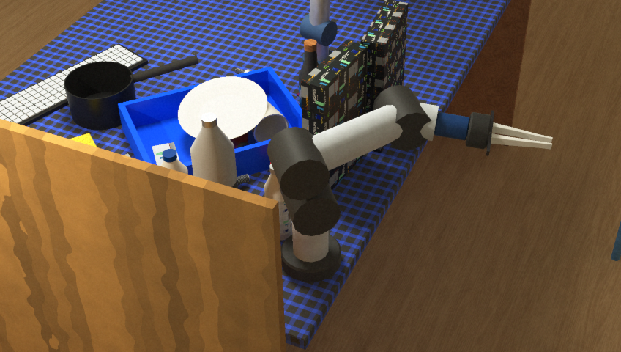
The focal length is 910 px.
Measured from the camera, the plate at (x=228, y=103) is 2.22m away.
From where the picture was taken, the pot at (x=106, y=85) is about 2.38m away.
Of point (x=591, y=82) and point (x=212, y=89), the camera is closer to point (x=212, y=89).
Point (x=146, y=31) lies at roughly 2.63m from the camera.
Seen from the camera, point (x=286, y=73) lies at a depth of 2.45m.
